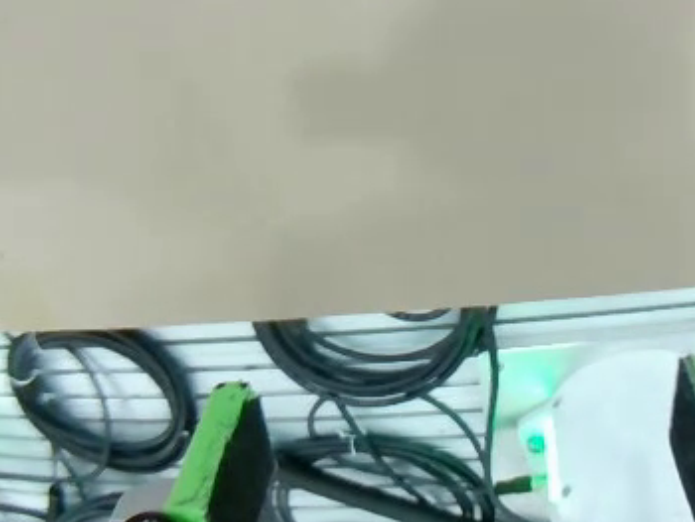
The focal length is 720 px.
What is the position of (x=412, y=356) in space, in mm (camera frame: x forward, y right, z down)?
(542, 48, 72)

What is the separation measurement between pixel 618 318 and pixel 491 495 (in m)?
0.209

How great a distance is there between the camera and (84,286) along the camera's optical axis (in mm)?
370

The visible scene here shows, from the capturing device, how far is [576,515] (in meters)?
0.455

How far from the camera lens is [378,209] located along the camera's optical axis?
12.46 inches

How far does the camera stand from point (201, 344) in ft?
1.893

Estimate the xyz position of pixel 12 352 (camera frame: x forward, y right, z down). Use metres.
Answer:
(0.594, -0.300, 0.082)

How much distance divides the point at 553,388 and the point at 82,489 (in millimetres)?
487

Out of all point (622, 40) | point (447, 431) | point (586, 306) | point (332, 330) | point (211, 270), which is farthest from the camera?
point (447, 431)

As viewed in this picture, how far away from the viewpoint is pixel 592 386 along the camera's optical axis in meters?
0.502

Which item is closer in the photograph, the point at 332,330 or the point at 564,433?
the point at 564,433

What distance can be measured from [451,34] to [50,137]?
0.635 ft

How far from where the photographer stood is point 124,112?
31.0 centimetres

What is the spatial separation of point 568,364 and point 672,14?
12.72 inches

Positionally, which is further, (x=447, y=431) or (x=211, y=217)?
(x=447, y=431)

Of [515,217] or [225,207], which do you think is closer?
[515,217]

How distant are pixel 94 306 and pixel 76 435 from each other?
32.9cm

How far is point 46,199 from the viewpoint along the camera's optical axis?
34.3 centimetres

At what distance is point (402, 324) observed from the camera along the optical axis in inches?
20.82

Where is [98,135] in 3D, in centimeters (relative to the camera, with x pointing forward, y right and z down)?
(31.9, -11.7, -5.6)

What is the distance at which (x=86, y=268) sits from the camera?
1.191ft

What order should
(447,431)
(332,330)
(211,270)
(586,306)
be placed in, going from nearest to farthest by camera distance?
(211,270) → (586,306) → (332,330) → (447,431)

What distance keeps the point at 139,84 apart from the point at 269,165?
0.068 metres
